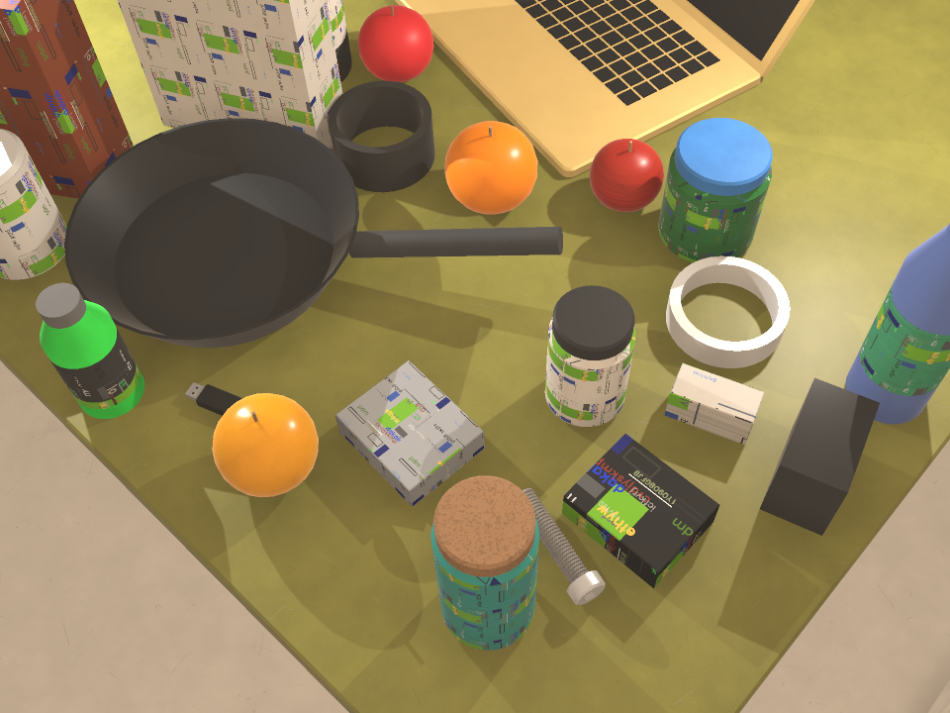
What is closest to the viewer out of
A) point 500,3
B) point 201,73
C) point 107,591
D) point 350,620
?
point 350,620

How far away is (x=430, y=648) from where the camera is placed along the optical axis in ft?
2.257

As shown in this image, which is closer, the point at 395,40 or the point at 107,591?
the point at 395,40

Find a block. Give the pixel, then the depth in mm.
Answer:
(820, 457), 686 mm

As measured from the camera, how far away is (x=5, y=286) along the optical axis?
871 mm

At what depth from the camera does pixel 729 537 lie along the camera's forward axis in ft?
2.385

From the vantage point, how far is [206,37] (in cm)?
86.0

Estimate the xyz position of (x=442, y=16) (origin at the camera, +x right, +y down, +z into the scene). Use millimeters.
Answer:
(-32, -341, 1036)

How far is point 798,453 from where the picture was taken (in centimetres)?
68.8

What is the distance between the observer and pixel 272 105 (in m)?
0.900

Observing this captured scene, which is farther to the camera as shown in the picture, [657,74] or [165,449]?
[657,74]

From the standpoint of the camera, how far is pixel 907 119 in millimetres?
955

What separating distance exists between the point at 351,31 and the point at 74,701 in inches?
36.59

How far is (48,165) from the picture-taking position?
895mm

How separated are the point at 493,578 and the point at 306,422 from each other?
207 mm

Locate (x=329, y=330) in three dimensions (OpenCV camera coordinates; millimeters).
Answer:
(-118, -21, 837)

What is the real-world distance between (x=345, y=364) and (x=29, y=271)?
28.6 cm

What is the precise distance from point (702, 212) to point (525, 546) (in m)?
0.350
